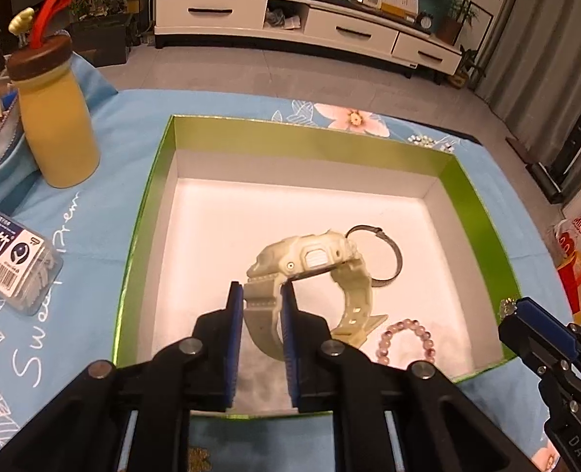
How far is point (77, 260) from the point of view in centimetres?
19.3

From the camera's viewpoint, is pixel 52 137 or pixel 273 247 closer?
pixel 273 247

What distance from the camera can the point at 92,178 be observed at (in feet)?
0.78

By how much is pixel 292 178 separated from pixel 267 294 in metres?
0.18

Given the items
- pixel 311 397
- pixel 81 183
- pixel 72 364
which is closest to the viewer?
pixel 311 397

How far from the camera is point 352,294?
152 millimetres

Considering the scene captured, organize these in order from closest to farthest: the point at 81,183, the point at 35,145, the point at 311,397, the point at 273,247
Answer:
the point at 311,397 → the point at 273,247 → the point at 35,145 → the point at 81,183

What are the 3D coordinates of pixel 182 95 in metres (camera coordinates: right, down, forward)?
(-0.135, -0.178, 0.327)

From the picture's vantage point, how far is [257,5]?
47.35 inches

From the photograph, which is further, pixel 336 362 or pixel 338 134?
pixel 338 134

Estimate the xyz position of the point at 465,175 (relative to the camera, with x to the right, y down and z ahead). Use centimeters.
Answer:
(17.3, -5.5, 25.0)

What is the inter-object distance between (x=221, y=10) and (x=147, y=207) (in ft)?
5.14

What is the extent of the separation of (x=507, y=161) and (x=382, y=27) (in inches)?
45.09

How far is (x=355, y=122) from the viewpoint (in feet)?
1.25

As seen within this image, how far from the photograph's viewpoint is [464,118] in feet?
5.44

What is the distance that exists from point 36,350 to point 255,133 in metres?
0.24

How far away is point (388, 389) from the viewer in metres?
0.07

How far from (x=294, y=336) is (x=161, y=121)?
1.010 feet

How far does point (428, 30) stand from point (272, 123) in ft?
6.92

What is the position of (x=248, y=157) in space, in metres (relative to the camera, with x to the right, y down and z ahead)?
(-0.035, -0.067, 0.248)

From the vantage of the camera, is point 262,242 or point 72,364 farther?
point 262,242

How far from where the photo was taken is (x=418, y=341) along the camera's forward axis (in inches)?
8.69

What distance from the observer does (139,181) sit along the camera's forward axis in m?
0.25
